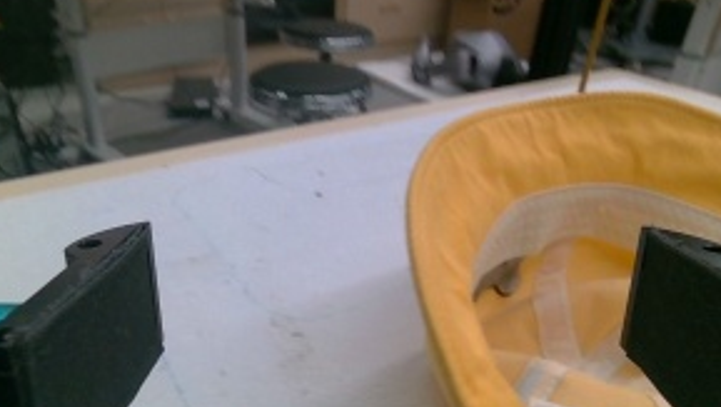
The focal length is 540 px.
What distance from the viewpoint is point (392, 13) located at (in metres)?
3.06

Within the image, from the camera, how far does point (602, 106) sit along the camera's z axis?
0.27 m

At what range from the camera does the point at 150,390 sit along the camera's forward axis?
225 millimetres

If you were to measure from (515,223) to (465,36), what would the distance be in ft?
8.32

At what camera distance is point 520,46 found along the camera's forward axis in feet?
10.37

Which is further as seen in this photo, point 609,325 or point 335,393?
point 609,325

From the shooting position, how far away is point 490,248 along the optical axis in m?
0.23

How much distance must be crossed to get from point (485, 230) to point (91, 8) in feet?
8.26

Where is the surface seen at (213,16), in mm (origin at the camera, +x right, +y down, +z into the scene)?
(-523, -663, 1920)

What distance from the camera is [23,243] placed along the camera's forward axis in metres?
0.31

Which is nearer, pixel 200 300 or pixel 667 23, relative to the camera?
pixel 200 300

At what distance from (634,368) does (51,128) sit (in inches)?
80.00

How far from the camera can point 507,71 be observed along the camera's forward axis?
2.47 m

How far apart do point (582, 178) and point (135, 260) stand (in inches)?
8.81

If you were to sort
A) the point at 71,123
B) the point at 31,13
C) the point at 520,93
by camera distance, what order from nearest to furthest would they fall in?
the point at 520,93 < the point at 71,123 < the point at 31,13

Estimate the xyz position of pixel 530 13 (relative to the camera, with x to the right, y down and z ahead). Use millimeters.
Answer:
(943, -1056, 3095)

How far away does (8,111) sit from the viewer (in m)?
1.36

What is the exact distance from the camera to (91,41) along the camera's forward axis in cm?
161.4

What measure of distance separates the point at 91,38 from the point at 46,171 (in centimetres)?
44.2

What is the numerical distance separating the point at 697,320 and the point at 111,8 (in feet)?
8.64

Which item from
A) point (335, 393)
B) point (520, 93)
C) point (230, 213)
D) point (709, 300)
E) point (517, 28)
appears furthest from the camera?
point (517, 28)

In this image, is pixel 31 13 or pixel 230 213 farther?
pixel 31 13

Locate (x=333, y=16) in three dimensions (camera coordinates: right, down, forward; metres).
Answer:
(-0.149, -0.992, 2.907)
